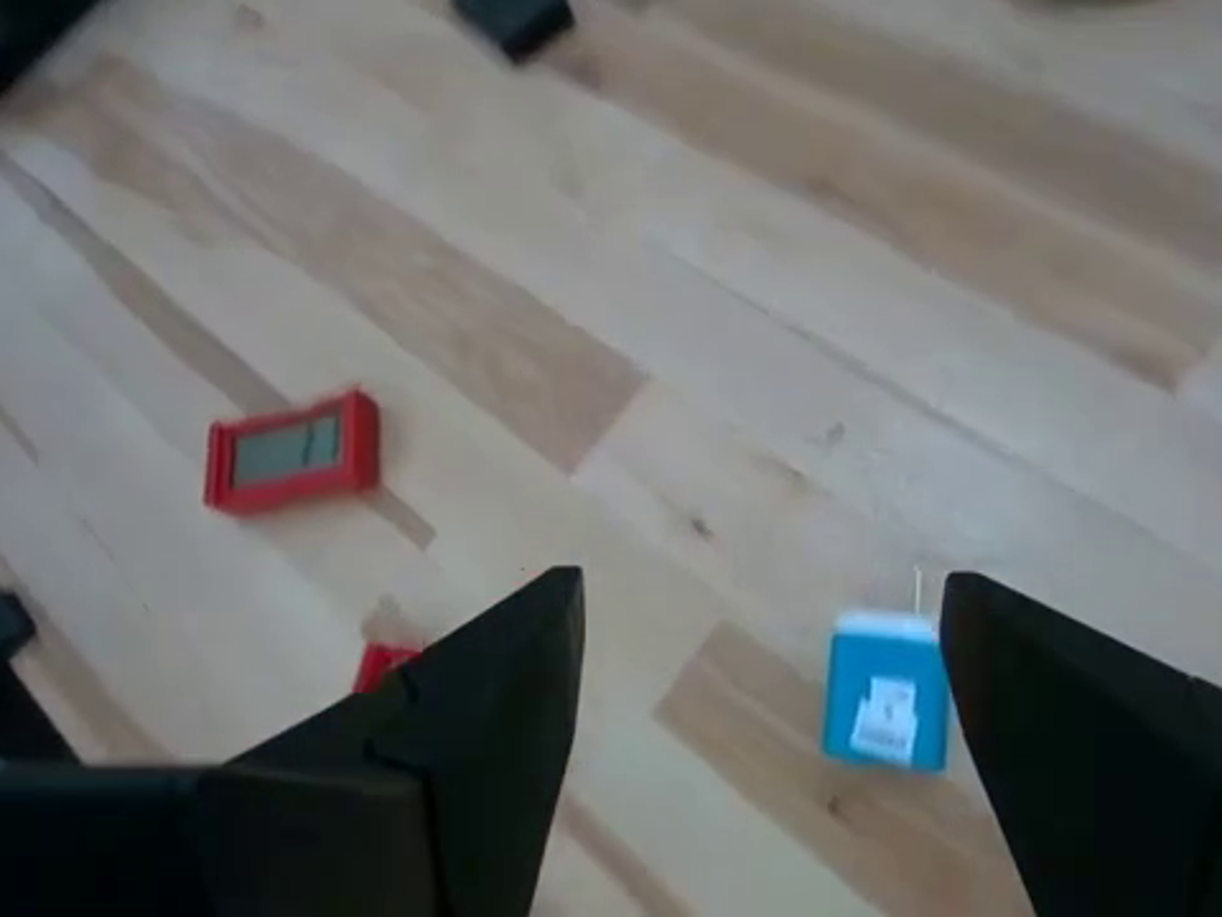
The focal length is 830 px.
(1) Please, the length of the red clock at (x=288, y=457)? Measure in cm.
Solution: 6.5 centimetres
